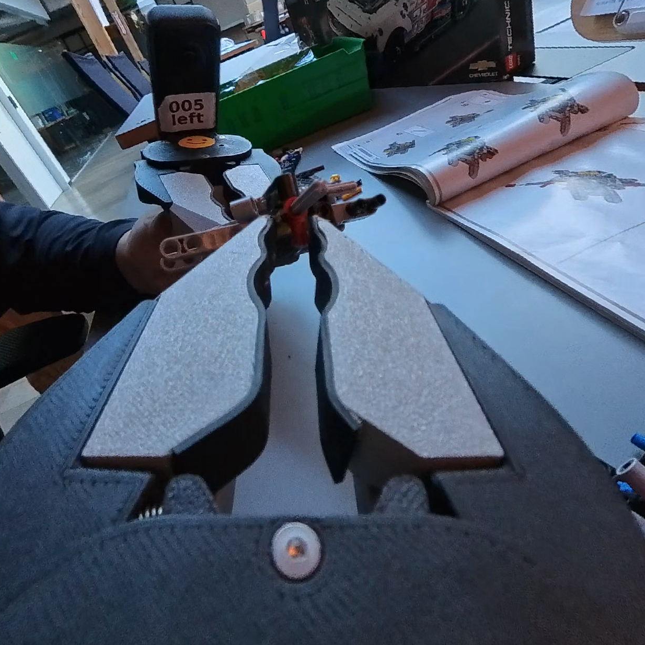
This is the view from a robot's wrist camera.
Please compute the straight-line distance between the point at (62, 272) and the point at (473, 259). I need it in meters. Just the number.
0.343
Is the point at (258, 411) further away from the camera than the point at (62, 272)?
no
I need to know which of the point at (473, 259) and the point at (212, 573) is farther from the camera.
point at (473, 259)
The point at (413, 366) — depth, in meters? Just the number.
0.083
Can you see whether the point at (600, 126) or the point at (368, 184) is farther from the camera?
point at (368, 184)
